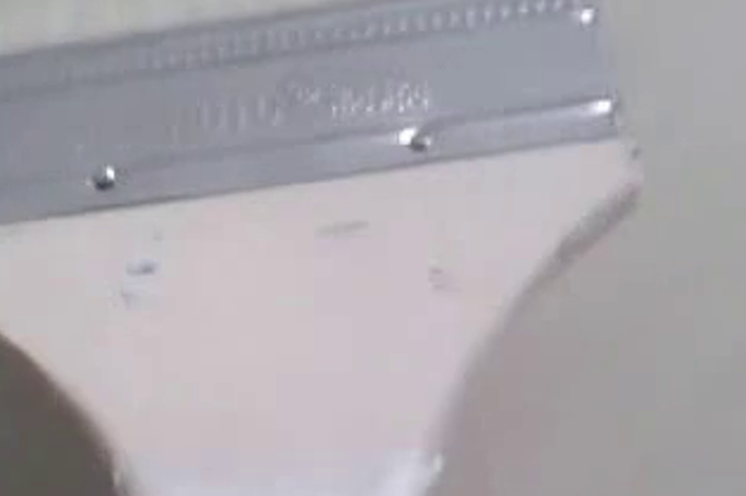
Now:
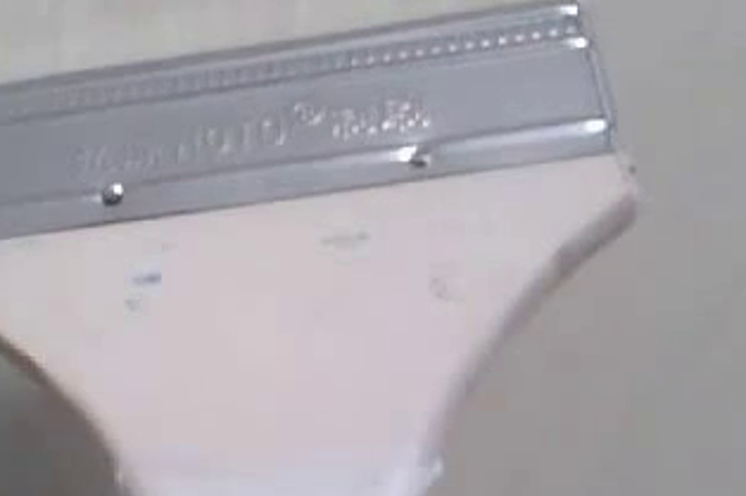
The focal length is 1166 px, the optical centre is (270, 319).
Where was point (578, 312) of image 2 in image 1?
[605, 469]
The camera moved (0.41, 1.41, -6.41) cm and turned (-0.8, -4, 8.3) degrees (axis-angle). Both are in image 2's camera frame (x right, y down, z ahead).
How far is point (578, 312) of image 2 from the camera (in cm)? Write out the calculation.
Match in image 1: (605, 469)
Lens distortion: small
With the camera's turn undone = (605, 469) rotated by (0.8, 4, -8.3) degrees = (712, 399)
Disparity in x = 712 - 578 = 134 px
Pixels from centre = 712 - 270 = 442 px
Depth = (focal length × move right - pixels from centre × move ahead) / disparity = (1166 × 0.41 - 442 × (-6.41)) / 134 = (478.06 - (-2833.22)) / 134 = 3311.28 / 134 = 24.7 cm
